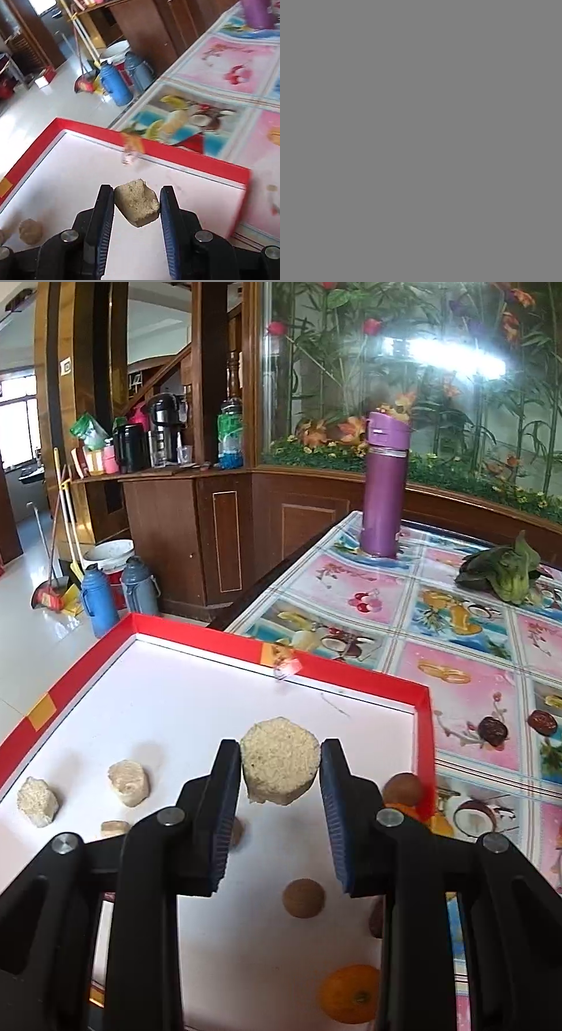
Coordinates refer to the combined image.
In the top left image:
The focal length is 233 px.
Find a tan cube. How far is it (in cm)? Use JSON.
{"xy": [137, 203], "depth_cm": 11.7}
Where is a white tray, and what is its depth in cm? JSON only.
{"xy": [79, 174], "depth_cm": 26.1}
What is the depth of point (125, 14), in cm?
145.2
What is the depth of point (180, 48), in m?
1.449
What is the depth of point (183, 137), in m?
0.254
